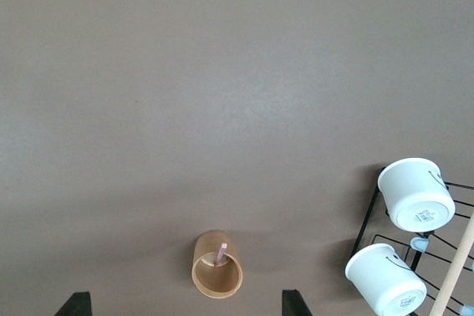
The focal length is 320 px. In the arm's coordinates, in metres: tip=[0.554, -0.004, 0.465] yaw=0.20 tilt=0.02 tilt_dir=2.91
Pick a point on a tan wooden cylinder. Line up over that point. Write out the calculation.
Tan wooden cylinder: at (219, 282)
Spot straight below the gripper: (206, 182)
Offset right in the picture ≈ 0.023 m
Offset up in the picture ≈ -0.166 m
Picture right, in the arm's axes = (cos(yaw), sin(yaw)) = (cos(0.20), sin(0.20)) = (0.980, 0.199)
Picture up, in the arm's axes = (-sin(yaw), cos(yaw)) = (-0.199, 0.980)
Move = offset right × picture right + offset up × picture up = 0.023 × (0.980, 0.199) + (-0.166) × (-0.199, 0.980) = (0.056, -0.158) m
New position = tip + move = (0.554, -0.004) + (0.056, -0.158) = (0.610, -0.162) m
Distance to move = √(0.056² + (-0.158)²) = 0.168 m
Lined up already (within 0.02 m)? 0.168 ≥ 0.02, so no
